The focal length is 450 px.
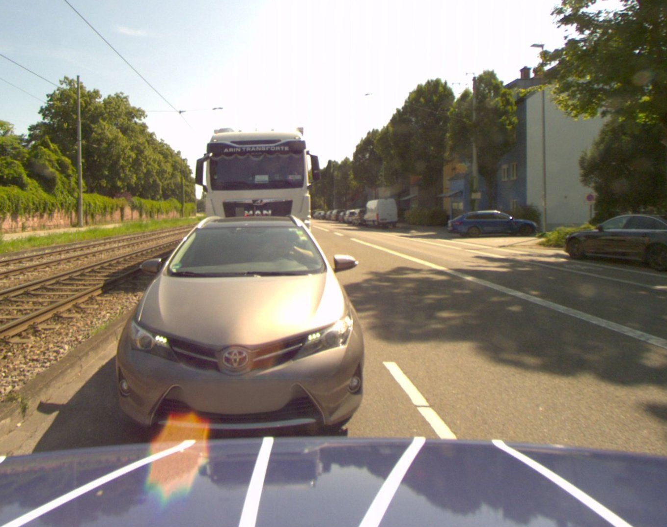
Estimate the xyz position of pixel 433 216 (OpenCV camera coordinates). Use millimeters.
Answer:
(8381, -4186, 40425)

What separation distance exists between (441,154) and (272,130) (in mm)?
31305

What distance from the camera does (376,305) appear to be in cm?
783

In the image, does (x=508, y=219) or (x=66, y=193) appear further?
(x=66, y=193)

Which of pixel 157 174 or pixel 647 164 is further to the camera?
pixel 157 174

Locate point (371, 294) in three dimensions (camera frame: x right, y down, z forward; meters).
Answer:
(0.63, 0.56, 8.69)

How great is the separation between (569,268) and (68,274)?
13773mm

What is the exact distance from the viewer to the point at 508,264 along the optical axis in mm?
13885

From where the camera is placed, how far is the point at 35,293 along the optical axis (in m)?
8.27

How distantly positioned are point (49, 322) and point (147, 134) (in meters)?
61.6

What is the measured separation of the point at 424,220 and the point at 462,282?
1279 inches

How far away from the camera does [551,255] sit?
1753cm

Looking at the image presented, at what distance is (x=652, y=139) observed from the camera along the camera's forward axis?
67.3ft

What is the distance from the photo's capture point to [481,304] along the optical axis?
7.99 meters

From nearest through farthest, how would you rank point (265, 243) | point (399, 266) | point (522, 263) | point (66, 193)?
point (265, 243) < point (399, 266) < point (522, 263) < point (66, 193)

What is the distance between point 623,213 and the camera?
74.2 feet

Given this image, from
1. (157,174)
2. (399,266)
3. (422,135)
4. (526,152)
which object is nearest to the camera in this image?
(399,266)

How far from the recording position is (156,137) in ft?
235

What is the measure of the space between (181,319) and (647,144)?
23.3 meters

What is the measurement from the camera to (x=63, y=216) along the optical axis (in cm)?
2951

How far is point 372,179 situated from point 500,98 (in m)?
31.8

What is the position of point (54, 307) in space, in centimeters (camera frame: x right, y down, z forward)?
(-505, 80, 753)

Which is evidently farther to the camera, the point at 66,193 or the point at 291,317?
the point at 66,193
